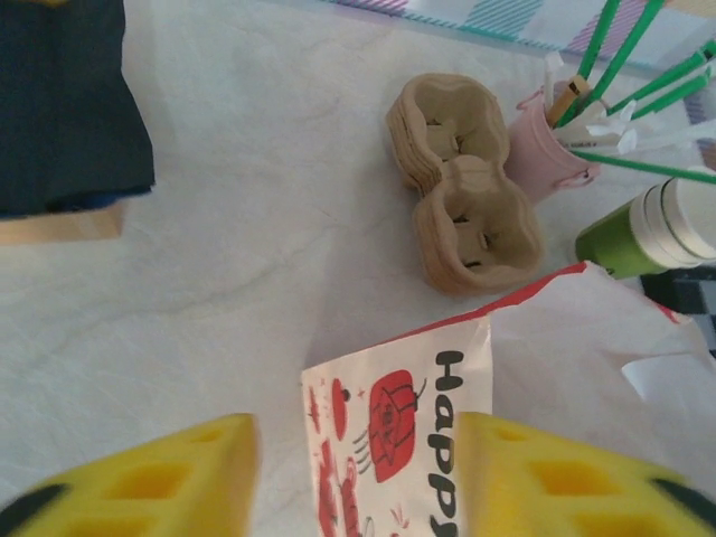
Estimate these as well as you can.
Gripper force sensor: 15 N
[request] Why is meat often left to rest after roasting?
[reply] Resting helps the meat keep its juices when it is cut.
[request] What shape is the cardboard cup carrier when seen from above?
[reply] It is like a figure eight, with two rounded cup wells joined in the middle.
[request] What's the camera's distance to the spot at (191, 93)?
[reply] It's roughly 16.9 in from the lens.
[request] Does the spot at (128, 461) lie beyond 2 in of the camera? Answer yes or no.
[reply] Yes.
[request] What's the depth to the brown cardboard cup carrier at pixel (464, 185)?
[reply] It's roughly 15.6 in from the lens.
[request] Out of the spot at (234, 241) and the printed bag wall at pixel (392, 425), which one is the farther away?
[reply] Probably the spot at (234, 241).
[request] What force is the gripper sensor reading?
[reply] 15 N
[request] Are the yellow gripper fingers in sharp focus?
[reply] No, they are very blurry.
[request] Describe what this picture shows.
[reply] A gripper with blurry yellow fingers is over a pale surface holding a printed paper bag, cardboard cup carriers, a pink container of straws and some stacked cups.
